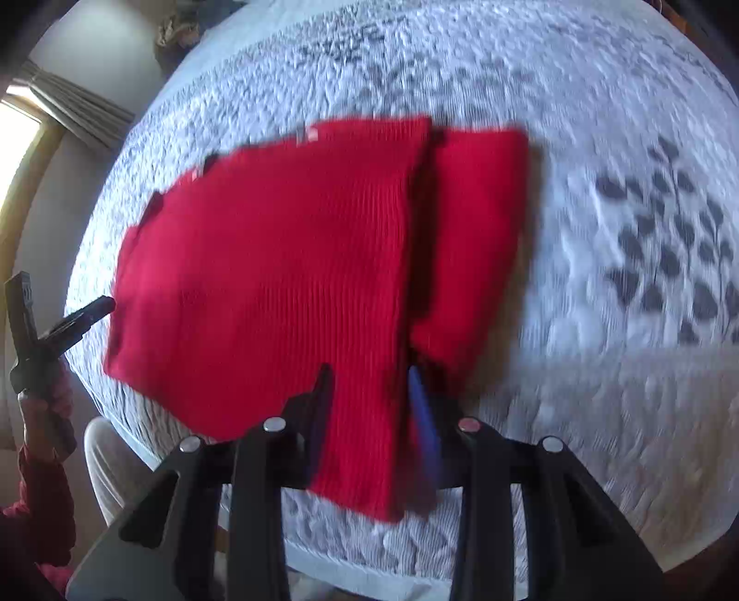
<question>So how far away from us is point (439,342) in this picture in millimetres?</question>
<answer>131 mm.</answer>
<question>What's the depth of point (148,266) in this frame in millimetres?</question>
<answer>276 mm.</answer>
<question>Between point (299,253) and point (548,416), which is at greater depth?</question>
<answer>Point (299,253).</answer>
<question>Is point (391,225) more distant from the camera than 300 mm? (Y/N)</question>
<answer>N.</answer>
<question>Which is closer: point (554,172), point (245,345)?</question>
<answer>Point (554,172).</answer>
<question>From point (299,253), how far is point (245,345) in millimetres?</question>
<answer>74 mm.</answer>
